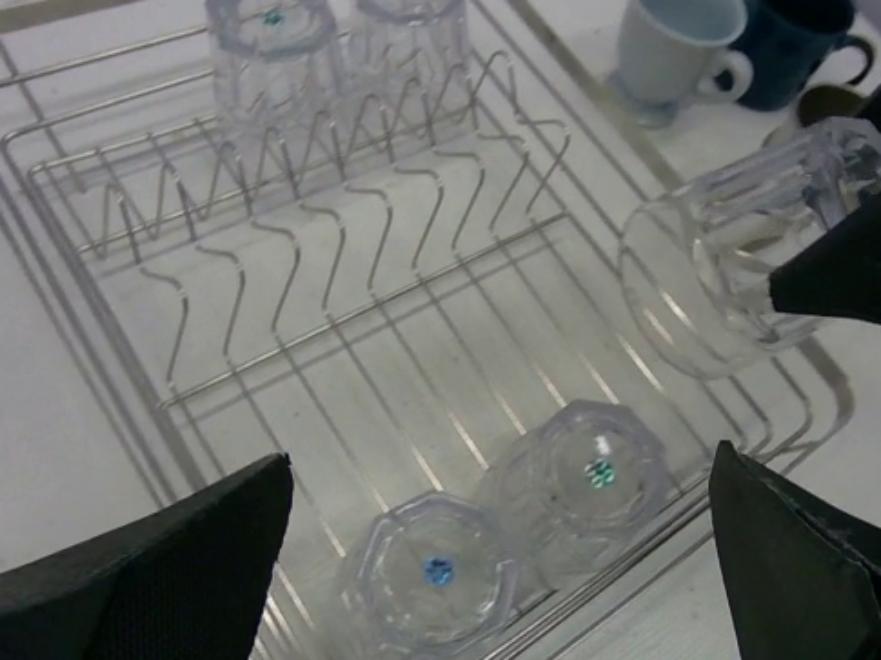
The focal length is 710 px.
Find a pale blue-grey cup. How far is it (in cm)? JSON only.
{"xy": [678, 11], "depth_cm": 52.9}
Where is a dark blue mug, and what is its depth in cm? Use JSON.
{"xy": [800, 6], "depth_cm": 57.7}
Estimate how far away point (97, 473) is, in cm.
37.1
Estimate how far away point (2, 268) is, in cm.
40.3
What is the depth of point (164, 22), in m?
0.496
